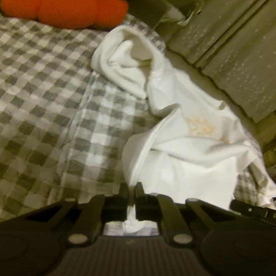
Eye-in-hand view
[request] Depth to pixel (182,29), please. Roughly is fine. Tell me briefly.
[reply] Roughly 1485mm.
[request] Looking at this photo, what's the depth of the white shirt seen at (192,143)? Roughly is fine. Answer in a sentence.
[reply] It's 248mm away.
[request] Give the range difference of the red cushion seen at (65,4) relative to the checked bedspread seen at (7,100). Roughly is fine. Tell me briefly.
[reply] Something like 78mm.
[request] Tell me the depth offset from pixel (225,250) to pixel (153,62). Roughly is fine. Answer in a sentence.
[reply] It's 233mm farther away.
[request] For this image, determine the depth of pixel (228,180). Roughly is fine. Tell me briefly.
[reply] Looks like 271mm.
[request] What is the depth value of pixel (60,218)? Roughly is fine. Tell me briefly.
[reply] Close to 70mm.
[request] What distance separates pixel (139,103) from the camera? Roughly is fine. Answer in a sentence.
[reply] It's about 276mm away.
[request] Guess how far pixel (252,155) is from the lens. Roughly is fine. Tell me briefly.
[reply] Looks like 299mm.
